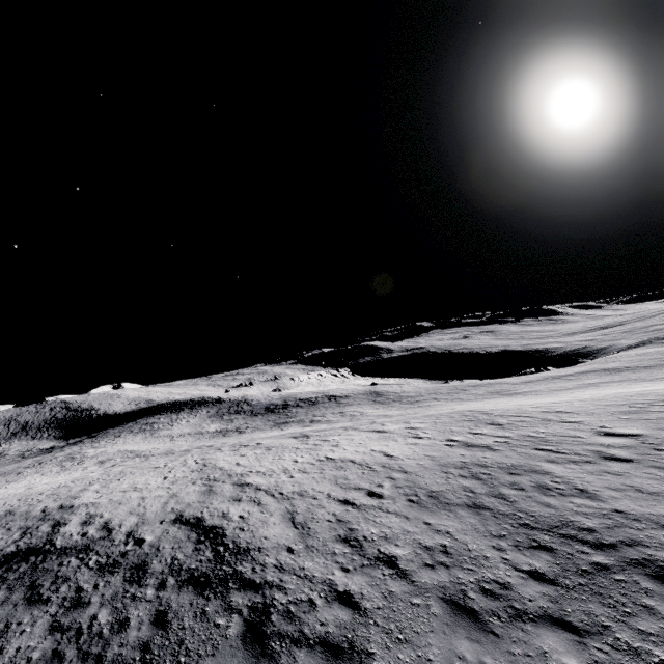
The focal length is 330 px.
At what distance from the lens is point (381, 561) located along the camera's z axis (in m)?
8.16

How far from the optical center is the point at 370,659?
19.1 ft

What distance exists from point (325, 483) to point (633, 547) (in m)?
8.99

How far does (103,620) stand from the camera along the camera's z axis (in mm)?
7461

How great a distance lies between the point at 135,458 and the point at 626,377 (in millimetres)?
61975

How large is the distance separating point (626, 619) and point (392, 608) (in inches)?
161

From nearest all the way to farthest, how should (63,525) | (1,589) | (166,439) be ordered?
(1,589)
(63,525)
(166,439)

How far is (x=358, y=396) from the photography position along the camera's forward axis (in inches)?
2591

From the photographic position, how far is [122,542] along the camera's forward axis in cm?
1052

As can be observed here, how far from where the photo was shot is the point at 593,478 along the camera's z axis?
10695 millimetres

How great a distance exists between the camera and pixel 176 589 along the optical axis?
8.09 m

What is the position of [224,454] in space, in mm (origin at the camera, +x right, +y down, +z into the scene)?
(-6691, 7661, 20688)

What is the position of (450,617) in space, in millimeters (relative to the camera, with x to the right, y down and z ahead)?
(2277, 5478, 6363)

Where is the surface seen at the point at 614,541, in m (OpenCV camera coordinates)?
(6.61, 4.88, 7.76)

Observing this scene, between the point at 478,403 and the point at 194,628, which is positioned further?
the point at 478,403

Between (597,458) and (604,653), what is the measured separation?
867 centimetres

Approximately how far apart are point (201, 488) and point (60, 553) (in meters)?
4.77

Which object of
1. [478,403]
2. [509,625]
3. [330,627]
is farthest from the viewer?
[478,403]

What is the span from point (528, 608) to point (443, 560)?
192 centimetres

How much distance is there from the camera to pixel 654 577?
661cm

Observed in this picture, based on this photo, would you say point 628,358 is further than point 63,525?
Yes

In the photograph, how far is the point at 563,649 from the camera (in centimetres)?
547

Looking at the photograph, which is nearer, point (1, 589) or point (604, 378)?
point (1, 589)
